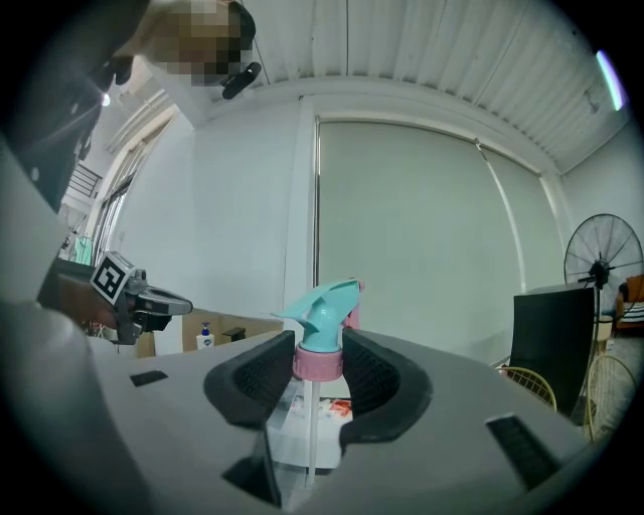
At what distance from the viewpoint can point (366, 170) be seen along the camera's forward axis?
965 mm

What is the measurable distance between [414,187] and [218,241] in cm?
128.3

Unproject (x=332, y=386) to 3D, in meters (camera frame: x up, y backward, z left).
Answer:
(-0.718, -0.665, -0.069)

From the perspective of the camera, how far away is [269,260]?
69.4cm

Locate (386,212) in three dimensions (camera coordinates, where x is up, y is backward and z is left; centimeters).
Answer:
(25.9, -88.6, -42.0)

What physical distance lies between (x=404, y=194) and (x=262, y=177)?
91.1cm

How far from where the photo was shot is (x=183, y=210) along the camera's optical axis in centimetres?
81.7

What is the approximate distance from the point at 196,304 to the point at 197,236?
15.36 inches

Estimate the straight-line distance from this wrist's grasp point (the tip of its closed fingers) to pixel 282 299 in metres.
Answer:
0.58

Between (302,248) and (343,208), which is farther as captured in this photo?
(343,208)

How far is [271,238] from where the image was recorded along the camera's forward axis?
28.23 inches

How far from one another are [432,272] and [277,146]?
1261mm

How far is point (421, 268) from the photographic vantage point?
31.42 inches

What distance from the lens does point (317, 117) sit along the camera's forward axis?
1.05m

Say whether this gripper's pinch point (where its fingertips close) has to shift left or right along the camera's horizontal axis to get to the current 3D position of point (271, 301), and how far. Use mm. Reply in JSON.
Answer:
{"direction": "left", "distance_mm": 211}

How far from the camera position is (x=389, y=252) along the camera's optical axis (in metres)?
0.83

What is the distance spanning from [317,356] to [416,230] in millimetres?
988

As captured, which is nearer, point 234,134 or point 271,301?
point 271,301

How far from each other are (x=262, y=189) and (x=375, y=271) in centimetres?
78.7

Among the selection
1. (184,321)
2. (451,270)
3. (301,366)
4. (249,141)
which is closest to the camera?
(301,366)

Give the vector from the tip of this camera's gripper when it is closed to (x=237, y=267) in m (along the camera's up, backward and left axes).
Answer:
(-0.012, -0.591, 0.398)

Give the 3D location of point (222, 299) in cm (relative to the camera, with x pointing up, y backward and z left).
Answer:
(-22.6, -66.6, 48.3)

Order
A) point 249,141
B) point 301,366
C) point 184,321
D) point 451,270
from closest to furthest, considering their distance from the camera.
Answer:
point 301,366 → point 184,321 → point 451,270 → point 249,141

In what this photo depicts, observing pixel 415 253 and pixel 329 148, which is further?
pixel 329 148

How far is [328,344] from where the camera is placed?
95 mm

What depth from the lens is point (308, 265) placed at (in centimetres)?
68.5

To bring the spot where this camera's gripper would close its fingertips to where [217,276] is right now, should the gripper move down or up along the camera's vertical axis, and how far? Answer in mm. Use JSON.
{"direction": "down", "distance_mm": 61}
